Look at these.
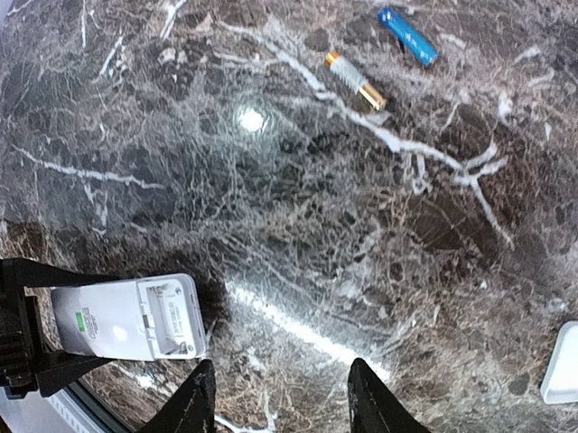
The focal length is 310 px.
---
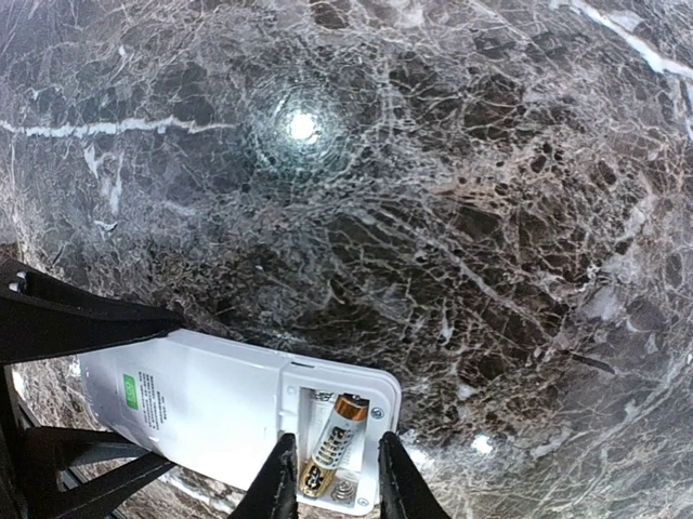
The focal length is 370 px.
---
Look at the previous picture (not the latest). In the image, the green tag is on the left.
